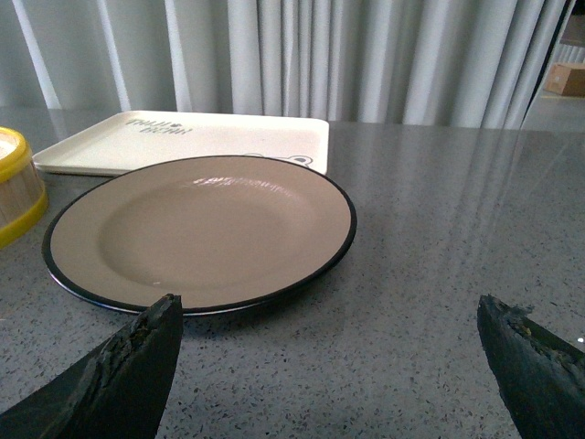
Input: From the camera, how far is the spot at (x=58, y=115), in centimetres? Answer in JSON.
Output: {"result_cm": 72.4}
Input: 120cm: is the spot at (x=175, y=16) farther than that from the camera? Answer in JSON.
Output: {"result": false}
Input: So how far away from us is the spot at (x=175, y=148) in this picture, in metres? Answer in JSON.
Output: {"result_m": 0.552}
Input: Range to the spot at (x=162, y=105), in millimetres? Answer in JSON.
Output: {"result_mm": 743}
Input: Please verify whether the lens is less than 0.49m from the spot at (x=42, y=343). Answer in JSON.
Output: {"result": true}
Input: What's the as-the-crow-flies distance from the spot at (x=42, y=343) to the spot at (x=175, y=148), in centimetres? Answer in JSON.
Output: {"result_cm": 37.6}
